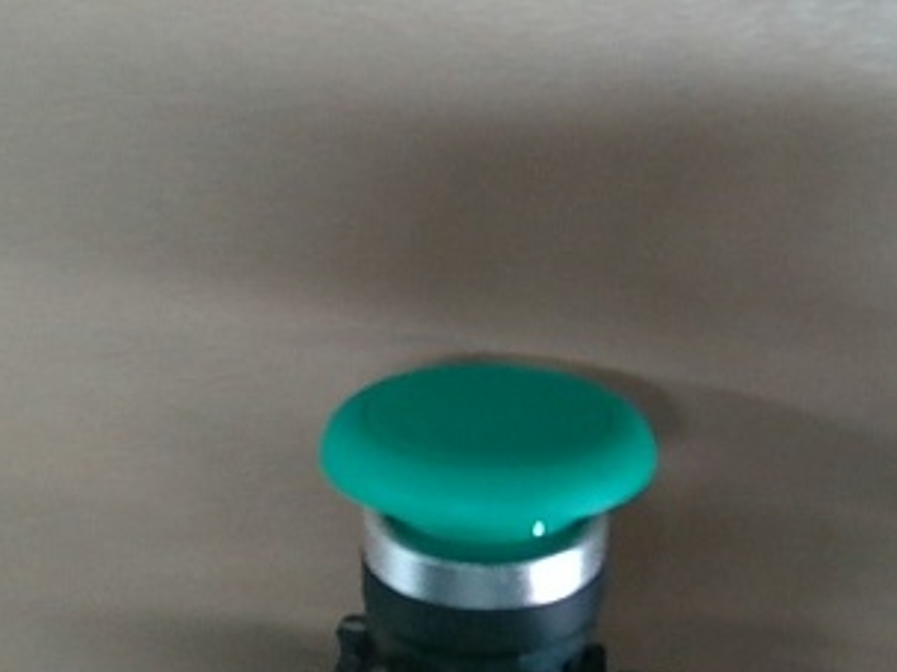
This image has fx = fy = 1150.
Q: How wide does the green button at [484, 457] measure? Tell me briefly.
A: Probably around 0.037 m.
